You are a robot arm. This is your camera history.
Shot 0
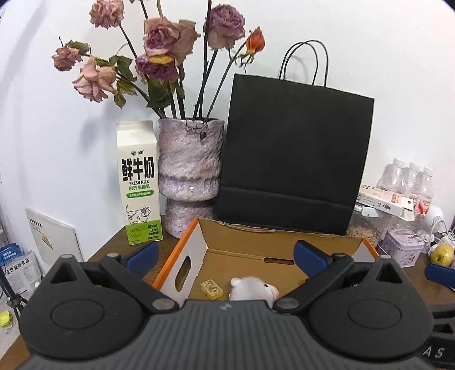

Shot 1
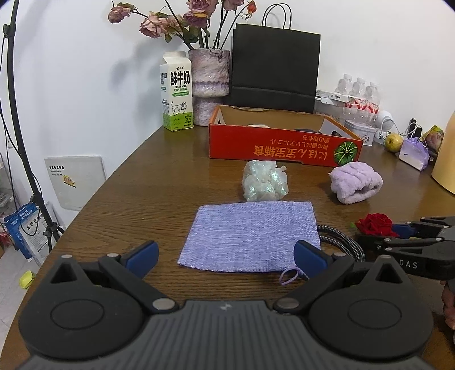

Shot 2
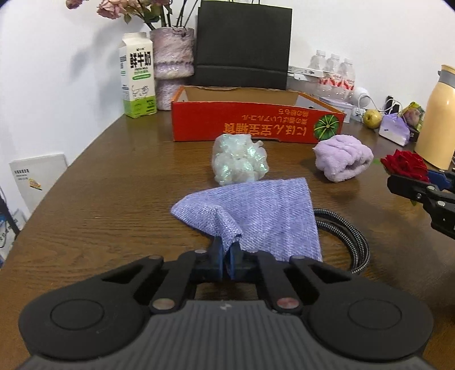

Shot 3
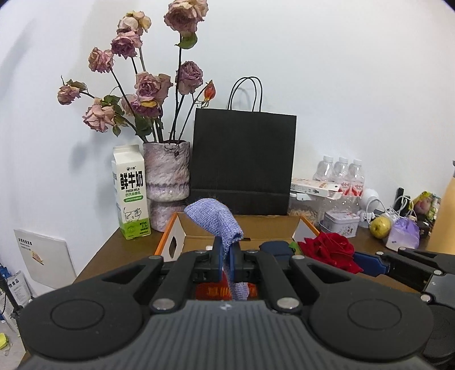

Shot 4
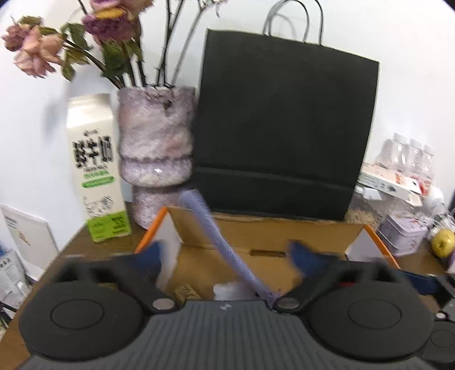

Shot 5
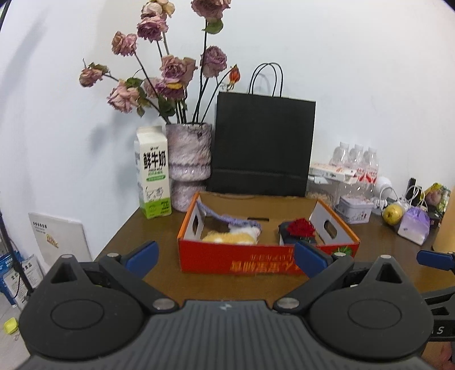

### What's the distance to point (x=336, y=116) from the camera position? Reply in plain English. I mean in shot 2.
The depth of point (x=336, y=116) is 13.9 inches.

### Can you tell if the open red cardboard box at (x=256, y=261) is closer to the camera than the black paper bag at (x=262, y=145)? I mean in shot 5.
Yes

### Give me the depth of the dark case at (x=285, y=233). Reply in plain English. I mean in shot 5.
As far as I can tell, the dark case at (x=285, y=233) is 17.0 inches from the camera.

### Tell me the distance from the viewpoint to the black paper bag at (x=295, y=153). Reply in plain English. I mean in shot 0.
The distance between the lens and the black paper bag at (x=295, y=153) is 13.3 inches.

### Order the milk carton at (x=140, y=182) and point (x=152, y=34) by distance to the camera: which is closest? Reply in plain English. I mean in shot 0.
Of point (x=152, y=34) and the milk carton at (x=140, y=182), the one nearer the lens is point (x=152, y=34).

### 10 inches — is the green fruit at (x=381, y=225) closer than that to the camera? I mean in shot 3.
No

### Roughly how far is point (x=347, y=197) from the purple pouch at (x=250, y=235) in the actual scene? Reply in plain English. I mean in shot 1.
Going straight from point (x=347, y=197) to the purple pouch at (x=250, y=235) covers 6.8 inches.

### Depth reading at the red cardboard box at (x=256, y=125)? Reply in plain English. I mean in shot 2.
The camera sees the red cardboard box at (x=256, y=125) at a depth of 13.8 inches.

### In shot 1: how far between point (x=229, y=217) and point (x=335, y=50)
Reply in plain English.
The segment joining point (x=229, y=217) and point (x=335, y=50) has a length of 28.1 inches.

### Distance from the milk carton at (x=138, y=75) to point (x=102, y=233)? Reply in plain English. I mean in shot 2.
Point (x=102, y=233) and the milk carton at (x=138, y=75) sit about 16.9 inches from each other.

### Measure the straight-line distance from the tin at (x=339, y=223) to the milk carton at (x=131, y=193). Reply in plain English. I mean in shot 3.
The segment joining the tin at (x=339, y=223) and the milk carton at (x=131, y=193) has a length of 22.0 inches.

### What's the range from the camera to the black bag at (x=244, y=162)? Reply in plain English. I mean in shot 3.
The black bag at (x=244, y=162) sits 20.3 inches from the camera.

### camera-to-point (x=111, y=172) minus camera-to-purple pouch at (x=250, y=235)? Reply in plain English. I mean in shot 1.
The front-to-back separation from the purple pouch at (x=250, y=235) back to point (x=111, y=172) is 24.7 inches.

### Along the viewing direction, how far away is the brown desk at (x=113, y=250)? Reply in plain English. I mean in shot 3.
The distance between the lens and the brown desk at (x=113, y=250) is 17.1 inches.

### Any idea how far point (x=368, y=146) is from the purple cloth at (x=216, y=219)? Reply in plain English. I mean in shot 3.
Point (x=368, y=146) and the purple cloth at (x=216, y=219) are 27.9 inches apart.

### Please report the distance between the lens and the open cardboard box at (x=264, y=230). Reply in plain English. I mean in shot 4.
From the lens, the open cardboard box at (x=264, y=230) is about 12.1 inches away.

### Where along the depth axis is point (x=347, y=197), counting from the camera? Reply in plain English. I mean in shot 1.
The depth of point (x=347, y=197) is 11.2 inches.

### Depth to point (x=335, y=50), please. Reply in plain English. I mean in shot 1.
The photo places point (x=335, y=50) at a depth of 22.0 inches.

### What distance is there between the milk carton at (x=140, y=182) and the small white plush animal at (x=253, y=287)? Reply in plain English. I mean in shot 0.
Straight-line distance, the milk carton at (x=140, y=182) to the small white plush animal at (x=253, y=287): 10.0 inches.

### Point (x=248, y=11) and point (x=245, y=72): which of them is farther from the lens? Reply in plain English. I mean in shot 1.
Of the two, point (x=248, y=11) and point (x=245, y=72), the farther is point (x=245, y=72).

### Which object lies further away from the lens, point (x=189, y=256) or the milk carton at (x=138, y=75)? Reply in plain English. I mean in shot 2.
When point (x=189, y=256) and the milk carton at (x=138, y=75) are compared by camera distance, the farther is the milk carton at (x=138, y=75).

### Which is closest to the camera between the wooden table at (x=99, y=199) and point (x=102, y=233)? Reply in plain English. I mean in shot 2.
In the comparison between the wooden table at (x=99, y=199) and point (x=102, y=233), the closer to the camera is point (x=102, y=233).

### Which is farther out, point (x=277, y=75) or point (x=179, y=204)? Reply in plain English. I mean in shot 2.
From the camera's viewpoint, the farther of point (x=277, y=75) and point (x=179, y=204) is point (x=277, y=75).

